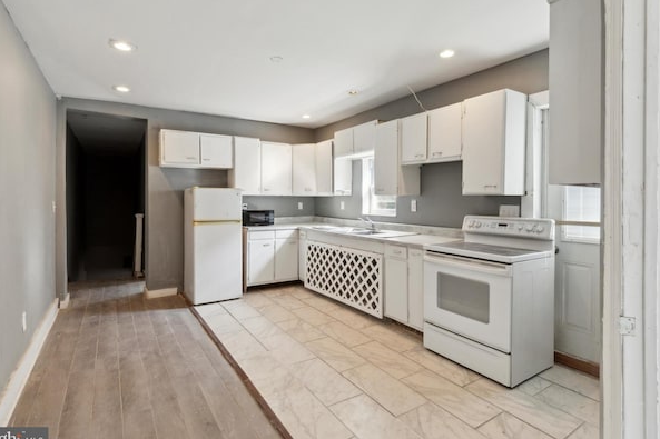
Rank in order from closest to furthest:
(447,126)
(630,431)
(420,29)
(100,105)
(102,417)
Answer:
(630,431) → (102,417) → (420,29) → (447,126) → (100,105)

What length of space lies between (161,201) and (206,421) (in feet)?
10.7

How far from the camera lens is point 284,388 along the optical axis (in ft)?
7.75

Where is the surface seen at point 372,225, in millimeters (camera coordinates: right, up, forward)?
(529, -67, 4377)

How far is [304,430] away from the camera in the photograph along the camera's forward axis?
1.95 metres

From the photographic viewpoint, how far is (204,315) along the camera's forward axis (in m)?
3.83

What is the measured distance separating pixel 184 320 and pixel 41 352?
1181 millimetres

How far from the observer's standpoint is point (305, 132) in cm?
577

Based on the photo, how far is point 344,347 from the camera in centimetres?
301

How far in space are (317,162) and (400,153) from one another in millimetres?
1791

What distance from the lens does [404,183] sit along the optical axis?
3.74m

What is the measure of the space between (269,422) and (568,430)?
65.9 inches

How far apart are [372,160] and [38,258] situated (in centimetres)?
379

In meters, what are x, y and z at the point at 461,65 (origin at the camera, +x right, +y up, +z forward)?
(1.17, 1.39, 3.10)

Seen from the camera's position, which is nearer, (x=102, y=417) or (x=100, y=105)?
(x=102, y=417)

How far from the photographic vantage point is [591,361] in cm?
260

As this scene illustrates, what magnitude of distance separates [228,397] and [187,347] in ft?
3.16

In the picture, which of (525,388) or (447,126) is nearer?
(525,388)

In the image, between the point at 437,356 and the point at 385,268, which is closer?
the point at 437,356

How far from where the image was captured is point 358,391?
2324 mm

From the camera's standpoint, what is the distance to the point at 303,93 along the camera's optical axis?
393 centimetres

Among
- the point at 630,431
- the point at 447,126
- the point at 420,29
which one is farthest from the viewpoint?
the point at 447,126

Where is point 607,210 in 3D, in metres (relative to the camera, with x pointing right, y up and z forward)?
(0.65, 0.02, 0.83)
